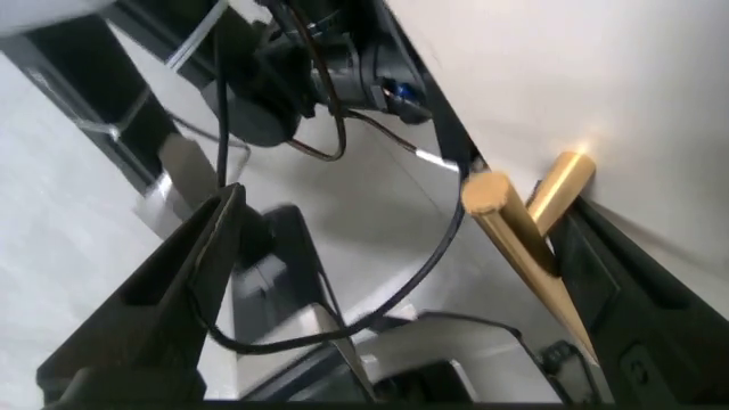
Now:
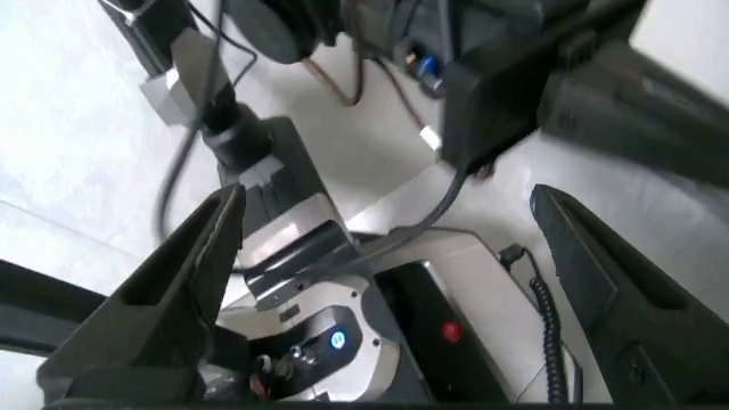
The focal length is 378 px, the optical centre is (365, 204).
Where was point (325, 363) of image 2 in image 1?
out of view
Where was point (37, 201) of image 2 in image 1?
[38, 336]
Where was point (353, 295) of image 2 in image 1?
out of view
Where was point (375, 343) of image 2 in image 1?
out of view
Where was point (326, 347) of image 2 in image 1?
out of view
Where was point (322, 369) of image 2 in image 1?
out of view
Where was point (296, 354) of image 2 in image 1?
out of view
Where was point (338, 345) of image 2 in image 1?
out of view
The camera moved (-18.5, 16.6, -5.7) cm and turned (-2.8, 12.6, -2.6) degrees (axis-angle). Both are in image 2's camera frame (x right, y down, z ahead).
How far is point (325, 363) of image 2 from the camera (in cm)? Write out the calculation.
Same point in image 1: out of view, so can't triangulate
Estimated depth ~ 43.2 cm
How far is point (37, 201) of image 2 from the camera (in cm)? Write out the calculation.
Same point in image 1: (38, 336)
Lens distortion: small
With the camera's turn undone = (38, 336) rotated by (2.8, -12.6, 2.6) degrees = (-144, 327)
Shift in x = -144 - 37 = -181 px
Pixels from centre = -144 - 365 = -509 px
Depth = (focal length * move right - pixels from centre * move ahead) / shift = (378 * (-18.5) - (-509) * (-5.7)) / (-181) = (-6993 - 2901.3) / (-181) = -9894.3 / (-181) = 54.7 cm
